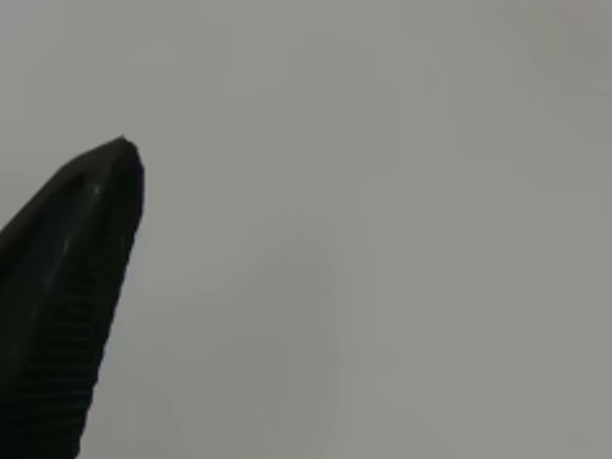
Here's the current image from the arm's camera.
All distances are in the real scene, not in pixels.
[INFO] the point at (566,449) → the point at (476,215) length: 0.11 meters
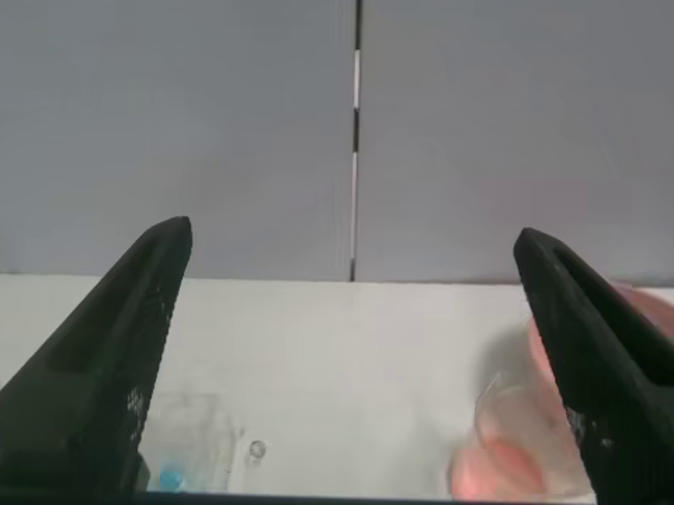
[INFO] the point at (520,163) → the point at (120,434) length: 0.39 meters
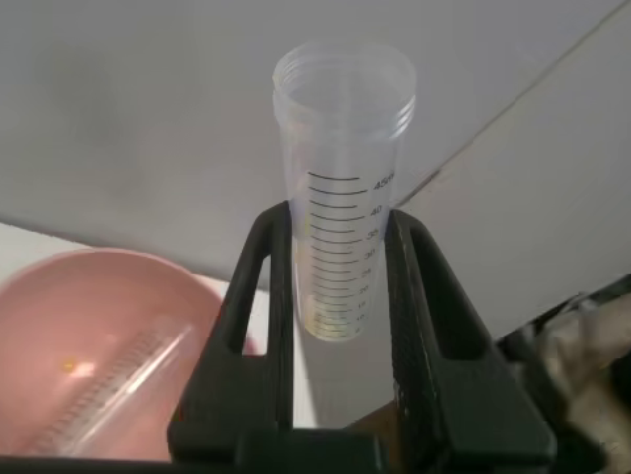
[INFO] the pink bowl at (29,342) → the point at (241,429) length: 0.20 meters
